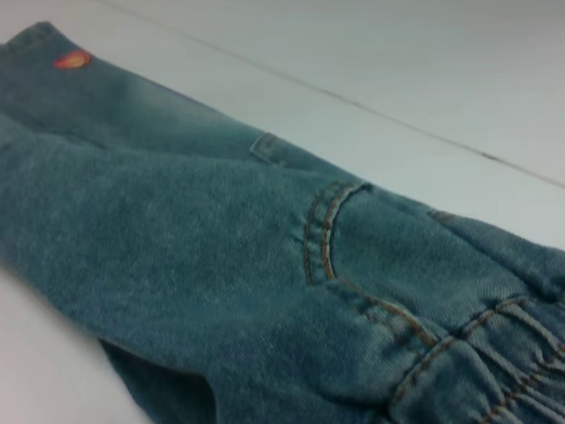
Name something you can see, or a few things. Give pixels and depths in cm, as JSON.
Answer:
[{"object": "waistband", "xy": [517, 384], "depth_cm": 21.9}]

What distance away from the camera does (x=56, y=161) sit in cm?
33.7

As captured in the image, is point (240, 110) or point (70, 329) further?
point (240, 110)

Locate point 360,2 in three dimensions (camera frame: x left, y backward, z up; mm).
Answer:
(-85, -708, 226)

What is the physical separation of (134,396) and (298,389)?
0.235 ft

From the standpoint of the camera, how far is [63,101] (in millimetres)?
429

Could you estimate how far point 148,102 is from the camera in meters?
0.42

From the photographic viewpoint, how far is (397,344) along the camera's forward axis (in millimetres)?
232

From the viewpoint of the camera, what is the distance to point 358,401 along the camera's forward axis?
222 mm

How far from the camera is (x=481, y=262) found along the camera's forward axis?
0.27m

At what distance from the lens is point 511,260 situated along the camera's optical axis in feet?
0.89

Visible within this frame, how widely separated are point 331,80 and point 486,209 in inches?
7.66

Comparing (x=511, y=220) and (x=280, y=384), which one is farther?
(x=511, y=220)

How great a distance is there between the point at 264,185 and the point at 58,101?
188 millimetres

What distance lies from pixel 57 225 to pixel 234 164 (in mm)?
88

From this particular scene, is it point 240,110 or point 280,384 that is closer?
point 280,384

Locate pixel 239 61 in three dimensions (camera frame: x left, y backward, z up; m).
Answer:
(0.034, -0.522, 0.120)

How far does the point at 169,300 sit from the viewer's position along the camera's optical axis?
0.28m
